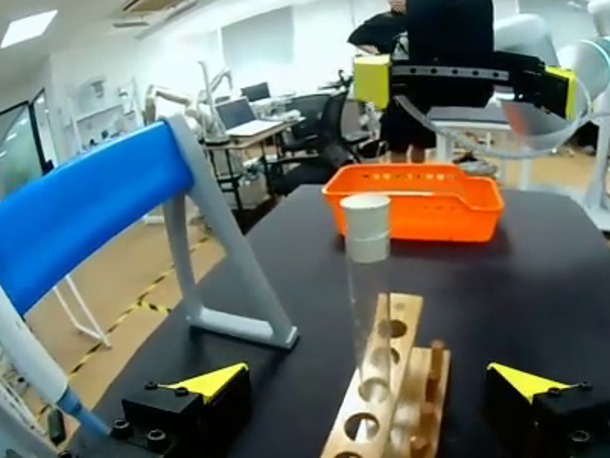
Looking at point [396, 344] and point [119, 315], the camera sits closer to point [396, 344].
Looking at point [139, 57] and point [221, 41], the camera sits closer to point [139, 57].
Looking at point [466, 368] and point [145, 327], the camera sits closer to point [466, 368].
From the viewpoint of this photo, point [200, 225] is 2.8 m away.
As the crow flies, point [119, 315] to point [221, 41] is 5.7 m.
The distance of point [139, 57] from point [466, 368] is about 5.7 m.
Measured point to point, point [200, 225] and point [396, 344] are 2.8 m apart.
